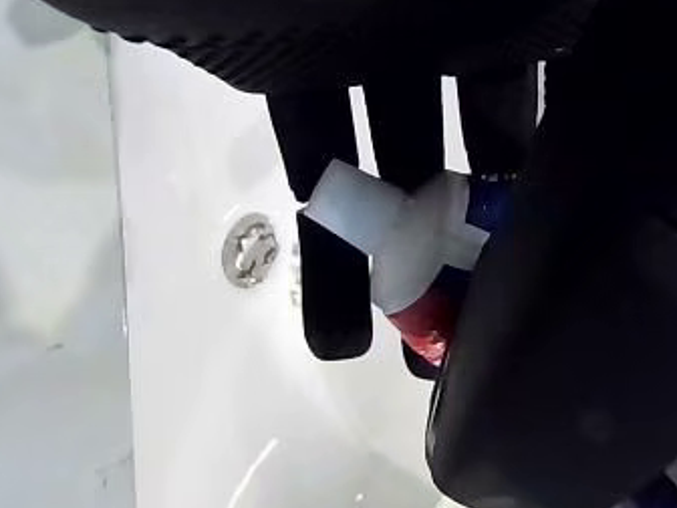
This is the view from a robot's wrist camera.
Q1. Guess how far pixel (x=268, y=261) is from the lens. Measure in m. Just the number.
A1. 0.495

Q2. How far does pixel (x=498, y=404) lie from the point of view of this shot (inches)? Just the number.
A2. 2.5

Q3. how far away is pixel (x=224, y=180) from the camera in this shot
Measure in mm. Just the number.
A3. 444

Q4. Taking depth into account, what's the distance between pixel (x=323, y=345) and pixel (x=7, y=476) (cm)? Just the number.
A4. 11.0

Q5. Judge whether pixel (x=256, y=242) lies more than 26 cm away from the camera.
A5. Yes.

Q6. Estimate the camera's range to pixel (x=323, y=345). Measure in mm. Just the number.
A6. 156

